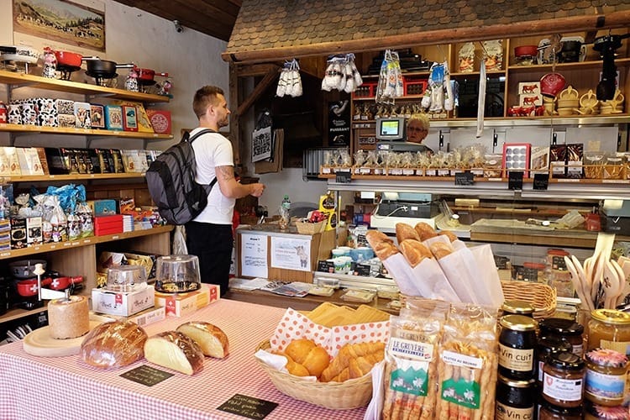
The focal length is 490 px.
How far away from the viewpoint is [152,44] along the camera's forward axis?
4.99 meters

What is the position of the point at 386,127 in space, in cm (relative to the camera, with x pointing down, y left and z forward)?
(-59, -52, 352)

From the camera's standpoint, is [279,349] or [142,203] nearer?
[279,349]

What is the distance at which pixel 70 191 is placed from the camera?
11.9 ft

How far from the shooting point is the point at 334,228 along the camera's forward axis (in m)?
3.34

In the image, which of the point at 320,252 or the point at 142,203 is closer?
the point at 320,252

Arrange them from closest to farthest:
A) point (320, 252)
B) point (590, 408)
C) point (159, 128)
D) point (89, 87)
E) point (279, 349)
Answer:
point (590, 408)
point (279, 349)
point (320, 252)
point (89, 87)
point (159, 128)

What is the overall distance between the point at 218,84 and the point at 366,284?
4.04 m

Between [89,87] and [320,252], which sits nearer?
[320,252]

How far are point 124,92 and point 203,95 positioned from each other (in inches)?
54.8

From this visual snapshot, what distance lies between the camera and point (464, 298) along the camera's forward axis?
1.44 meters

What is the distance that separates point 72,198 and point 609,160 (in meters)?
3.54

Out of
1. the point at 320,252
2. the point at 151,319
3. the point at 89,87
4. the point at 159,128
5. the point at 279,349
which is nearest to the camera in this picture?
the point at 279,349

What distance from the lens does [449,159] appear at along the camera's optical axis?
298 centimetres

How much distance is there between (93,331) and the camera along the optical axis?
5.05 feet

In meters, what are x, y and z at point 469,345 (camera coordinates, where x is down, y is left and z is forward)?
(0.29, -0.34, 1.06)

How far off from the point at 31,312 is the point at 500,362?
3.24 m

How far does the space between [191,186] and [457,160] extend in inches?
64.2

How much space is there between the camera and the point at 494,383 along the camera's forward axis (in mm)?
1035

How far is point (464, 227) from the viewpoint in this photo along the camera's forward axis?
11.0 ft

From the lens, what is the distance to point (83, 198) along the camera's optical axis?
375 centimetres

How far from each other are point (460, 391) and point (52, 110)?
3.51 m

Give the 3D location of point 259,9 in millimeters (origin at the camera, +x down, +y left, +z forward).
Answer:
(-897, 246, 2193)
